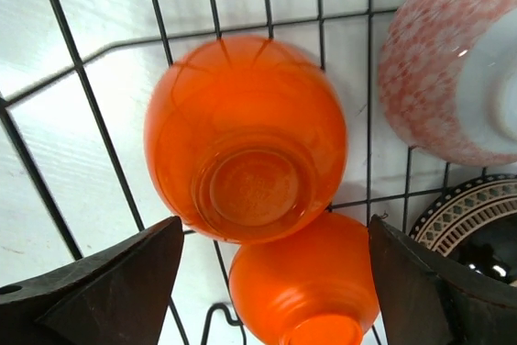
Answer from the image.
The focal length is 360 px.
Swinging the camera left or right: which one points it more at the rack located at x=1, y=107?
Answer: left
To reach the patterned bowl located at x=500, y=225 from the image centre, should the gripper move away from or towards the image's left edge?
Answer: away from
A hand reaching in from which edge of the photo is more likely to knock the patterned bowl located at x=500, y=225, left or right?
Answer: right
